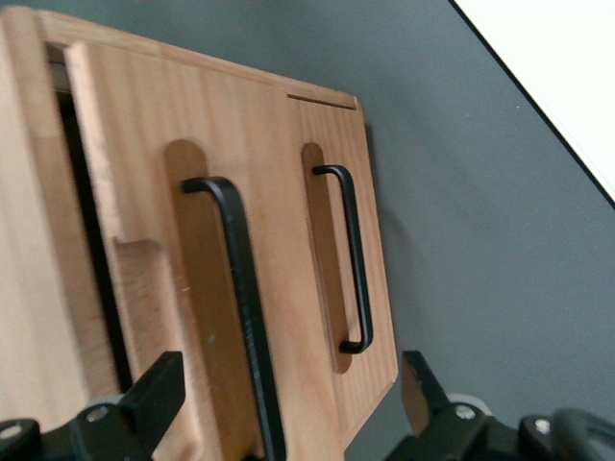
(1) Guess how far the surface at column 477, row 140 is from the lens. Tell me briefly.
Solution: That's 356 mm.
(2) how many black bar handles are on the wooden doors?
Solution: two handles
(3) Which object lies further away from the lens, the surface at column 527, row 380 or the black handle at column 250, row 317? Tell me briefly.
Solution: Probably the surface at column 527, row 380.
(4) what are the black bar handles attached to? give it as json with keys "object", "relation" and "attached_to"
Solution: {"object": "black bar handles", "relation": "on", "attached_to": "wooden cabinet doors"}
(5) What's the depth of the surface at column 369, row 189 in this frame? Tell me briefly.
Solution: Somewhere near 402 mm.
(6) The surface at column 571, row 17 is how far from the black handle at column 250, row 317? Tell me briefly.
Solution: Roughly 348 mm.
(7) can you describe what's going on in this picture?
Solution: a light wooden cabinet with black bar handles sits against a plain grey surface, and the left door looks slightly open with a dark gap along its edge. black gripper parts with metal screws poke in from the bottom corners, and there's a bright white area at the top right.
